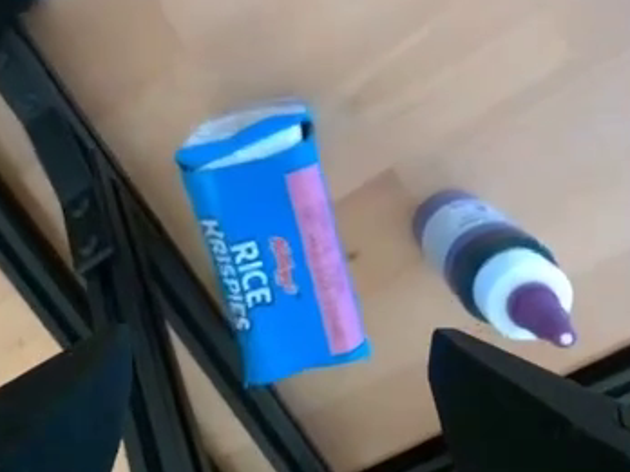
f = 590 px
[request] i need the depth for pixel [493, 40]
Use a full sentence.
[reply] In this image, the depth of pixel [493, 40] is roughly 0.270 m.
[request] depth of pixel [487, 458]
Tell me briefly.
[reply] The picture puts pixel [487, 458] at a depth of 0.089 m.
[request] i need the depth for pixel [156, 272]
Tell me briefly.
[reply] The camera is separated from pixel [156, 272] by 0.276 m.
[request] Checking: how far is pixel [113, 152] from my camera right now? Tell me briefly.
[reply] Pixel [113, 152] is at a depth of 0.271 m.
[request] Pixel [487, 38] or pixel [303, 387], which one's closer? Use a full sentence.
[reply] For pixel [303, 387] versus pixel [487, 38], closer to the camera is pixel [487, 38].
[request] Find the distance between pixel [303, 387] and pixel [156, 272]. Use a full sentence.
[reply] Measured point to point, pixel [303, 387] and pixel [156, 272] are 0.103 m apart.
